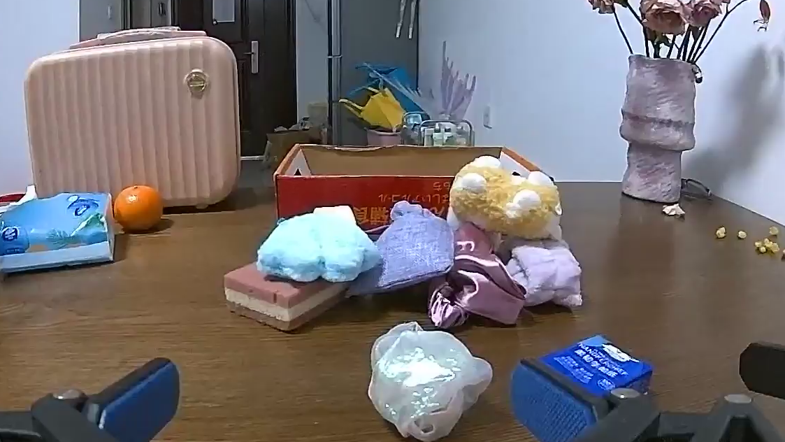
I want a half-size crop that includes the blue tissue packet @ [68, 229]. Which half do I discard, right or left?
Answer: right
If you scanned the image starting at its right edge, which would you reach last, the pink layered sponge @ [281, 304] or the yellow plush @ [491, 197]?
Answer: the pink layered sponge
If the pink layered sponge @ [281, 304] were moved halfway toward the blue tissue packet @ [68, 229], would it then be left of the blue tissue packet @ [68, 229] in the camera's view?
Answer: no
